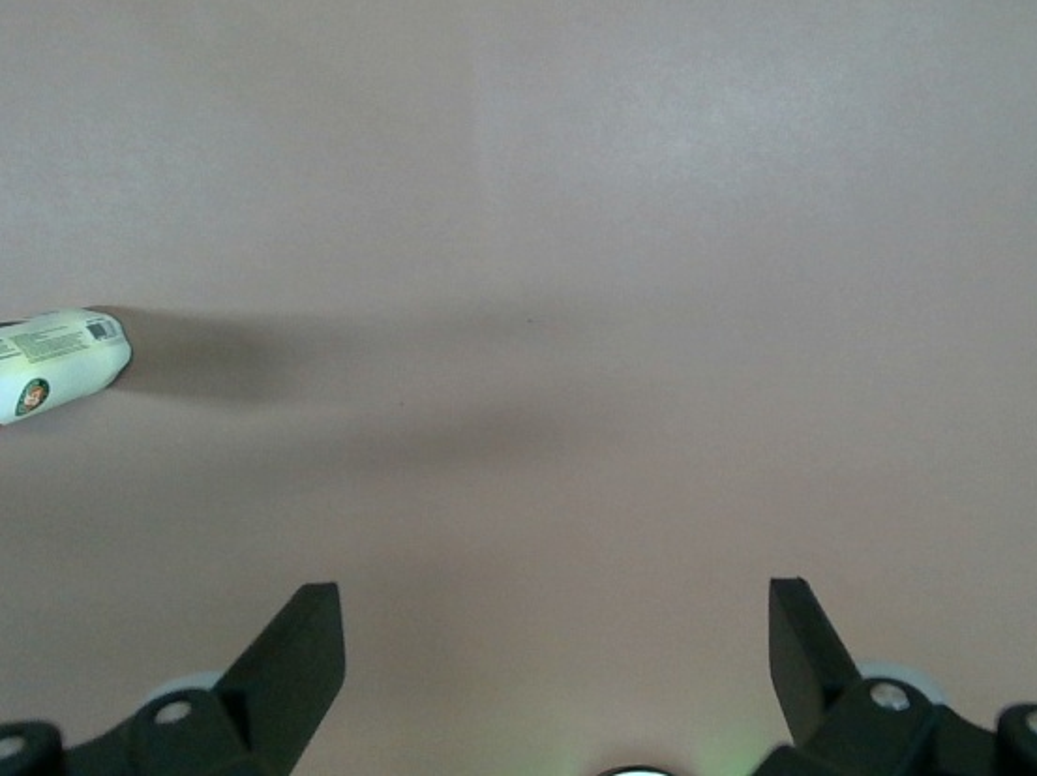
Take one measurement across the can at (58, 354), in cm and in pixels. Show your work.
Actual size ≈ 7.1 cm
Edges: (48, 314), (70, 401)
Size in pixels = sqrt((70 - 48)^2 + (401 - 314)^2) = 90 px
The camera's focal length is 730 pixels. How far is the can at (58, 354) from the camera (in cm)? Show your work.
Distance from the camera = focal length * actual size / size in pixels = 730 * 7.1 / 90 = 57.6 cm
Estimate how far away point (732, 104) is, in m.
0.600
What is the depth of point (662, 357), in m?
0.637
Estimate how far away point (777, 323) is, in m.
0.634
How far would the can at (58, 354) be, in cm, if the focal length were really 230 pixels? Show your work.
Distance from the camera = focal length * actual size / size in pixels = 230 * 7.1 / 90 = 18.1 cm
